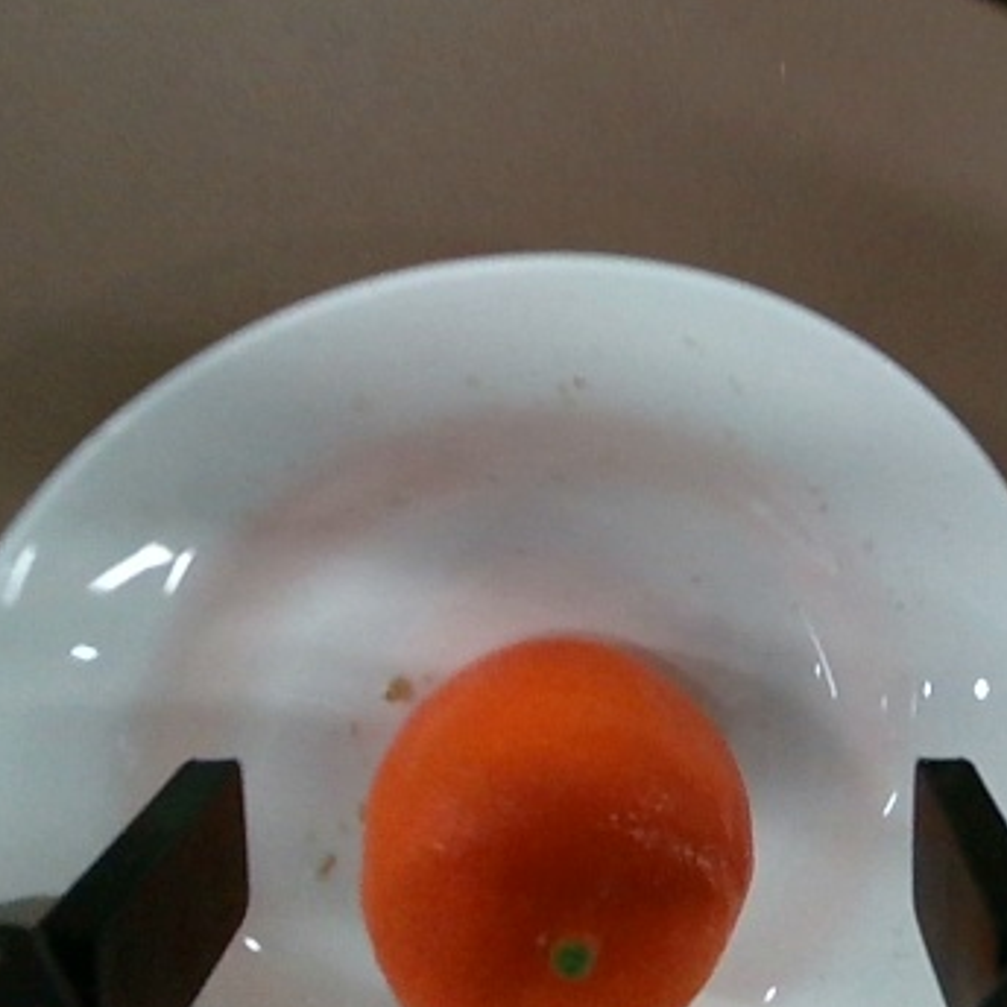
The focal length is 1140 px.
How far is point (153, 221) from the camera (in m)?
0.21
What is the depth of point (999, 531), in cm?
22.6
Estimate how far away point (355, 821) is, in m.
0.24
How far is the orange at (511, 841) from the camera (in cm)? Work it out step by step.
Real size ≈ 6.9 cm
Edges: (364, 841), (750, 841)
Size in the image = 750 - 364 = 386 px
Distance from the camera = focal length · real size / size in the image = 1140 · 6.9 / 386 = 20.4 cm
